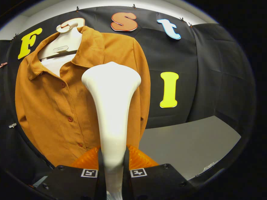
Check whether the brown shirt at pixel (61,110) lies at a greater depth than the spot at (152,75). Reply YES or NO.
NO

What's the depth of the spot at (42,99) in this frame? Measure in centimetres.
around 17.9 cm

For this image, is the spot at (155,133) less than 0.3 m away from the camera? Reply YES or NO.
NO

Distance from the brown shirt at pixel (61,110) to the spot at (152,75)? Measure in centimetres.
around 62.0 cm

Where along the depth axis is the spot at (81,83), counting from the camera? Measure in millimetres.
around 199 mm

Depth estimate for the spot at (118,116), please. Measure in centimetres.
around 10.8 cm

